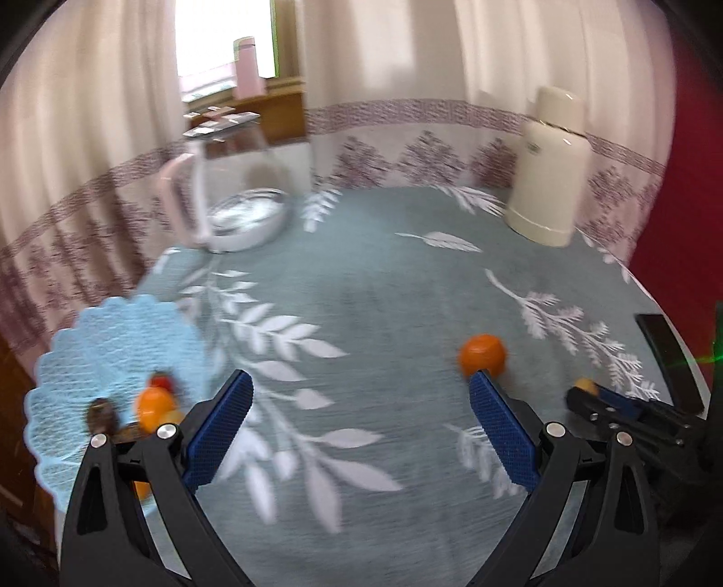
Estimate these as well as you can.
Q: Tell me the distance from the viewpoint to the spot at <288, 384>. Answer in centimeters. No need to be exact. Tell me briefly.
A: I'd estimate 21 cm.
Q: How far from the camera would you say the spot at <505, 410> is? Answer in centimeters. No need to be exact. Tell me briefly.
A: 8 cm or so.
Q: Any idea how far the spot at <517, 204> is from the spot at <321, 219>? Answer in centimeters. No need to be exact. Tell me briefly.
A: Straight line: 32 cm.
